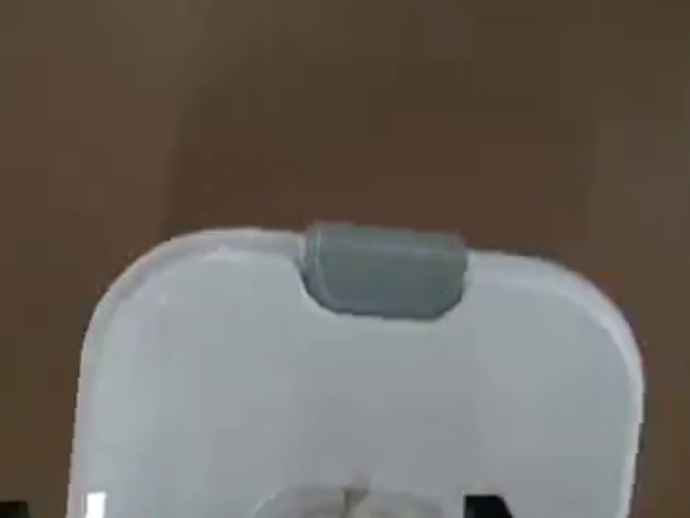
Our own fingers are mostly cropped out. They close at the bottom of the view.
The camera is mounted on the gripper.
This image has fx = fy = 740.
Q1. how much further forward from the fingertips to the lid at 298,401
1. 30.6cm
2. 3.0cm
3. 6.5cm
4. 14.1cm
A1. 4

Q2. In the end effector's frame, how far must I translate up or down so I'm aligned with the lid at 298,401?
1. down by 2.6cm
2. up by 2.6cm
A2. 1

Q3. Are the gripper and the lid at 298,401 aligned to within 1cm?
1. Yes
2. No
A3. 2

